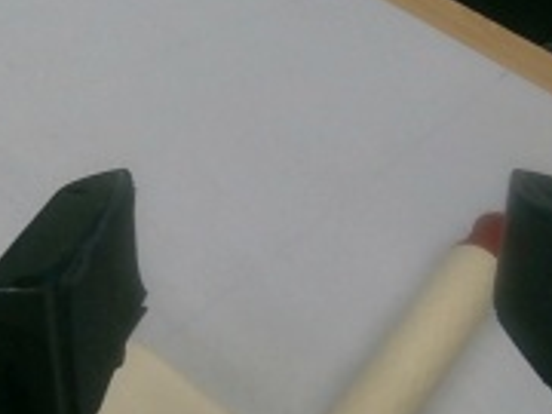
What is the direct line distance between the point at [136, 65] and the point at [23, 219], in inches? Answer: Looks like 4.3 inches.
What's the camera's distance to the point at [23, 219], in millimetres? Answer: Its depth is about 227 millimetres.
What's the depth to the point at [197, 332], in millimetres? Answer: It's 212 millimetres away.
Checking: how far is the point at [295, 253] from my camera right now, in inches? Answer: The depth is 9.7 inches.
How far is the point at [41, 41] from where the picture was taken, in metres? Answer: Somewhere near 0.304 metres.
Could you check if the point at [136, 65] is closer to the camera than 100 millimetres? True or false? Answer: False
